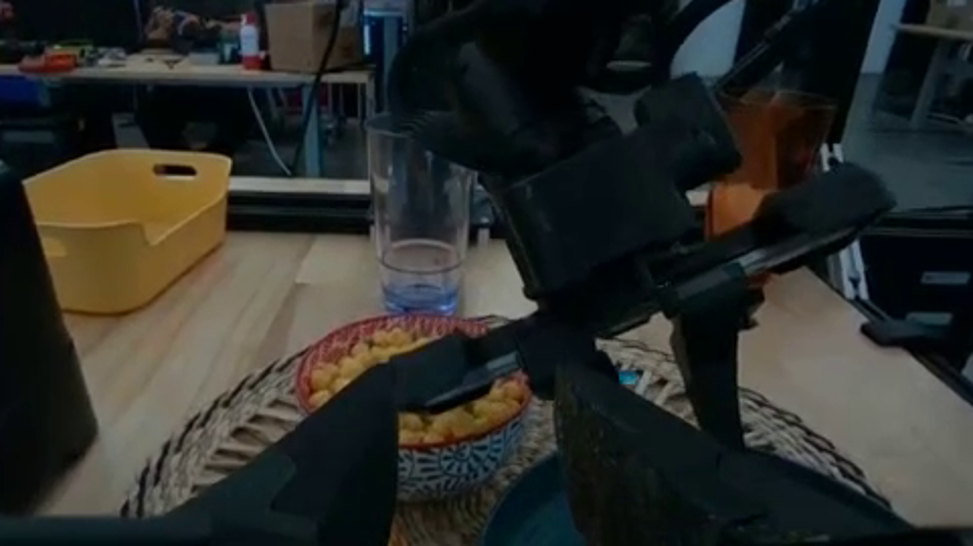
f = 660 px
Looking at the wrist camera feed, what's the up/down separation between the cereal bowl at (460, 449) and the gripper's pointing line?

Looks like 106 millimeters down.

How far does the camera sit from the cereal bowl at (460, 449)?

279 millimeters from the camera.

